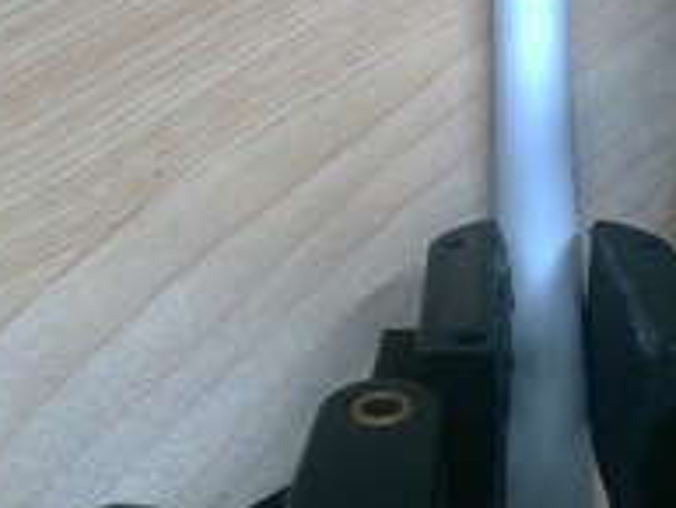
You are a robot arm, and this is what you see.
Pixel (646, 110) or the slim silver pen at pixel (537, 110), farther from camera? Pixel (646, 110)
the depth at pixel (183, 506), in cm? Around 10.7 cm
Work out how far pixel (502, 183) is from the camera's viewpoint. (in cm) Around 9.9 cm
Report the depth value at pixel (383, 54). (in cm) Around 13.5 cm
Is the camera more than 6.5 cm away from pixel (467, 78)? Yes
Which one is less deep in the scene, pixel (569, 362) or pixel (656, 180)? Pixel (569, 362)
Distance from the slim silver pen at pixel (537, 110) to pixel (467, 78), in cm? Around 3.2 cm
